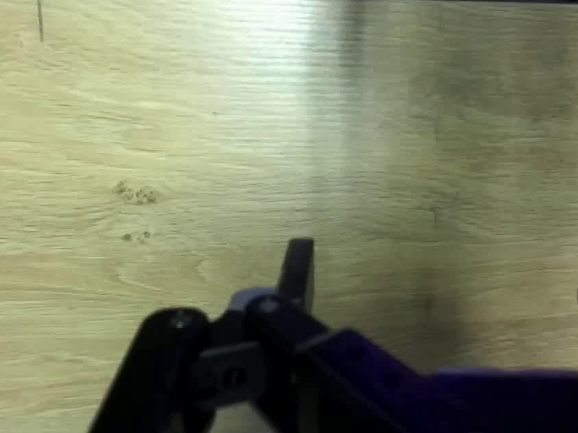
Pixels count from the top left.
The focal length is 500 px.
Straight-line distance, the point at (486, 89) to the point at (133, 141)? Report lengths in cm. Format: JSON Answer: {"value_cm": 22.7}
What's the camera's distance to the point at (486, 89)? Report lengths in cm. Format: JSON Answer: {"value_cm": 31.7}
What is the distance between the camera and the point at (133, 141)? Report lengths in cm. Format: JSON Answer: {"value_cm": 32.1}
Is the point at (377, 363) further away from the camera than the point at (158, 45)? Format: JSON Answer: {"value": false}
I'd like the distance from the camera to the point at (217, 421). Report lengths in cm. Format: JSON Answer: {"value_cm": 35.1}
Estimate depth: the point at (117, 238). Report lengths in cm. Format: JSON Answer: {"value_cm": 33.0}
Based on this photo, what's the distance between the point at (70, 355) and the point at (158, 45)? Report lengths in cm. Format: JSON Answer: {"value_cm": 20.5}
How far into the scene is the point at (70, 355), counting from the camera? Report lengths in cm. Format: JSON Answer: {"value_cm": 34.2}
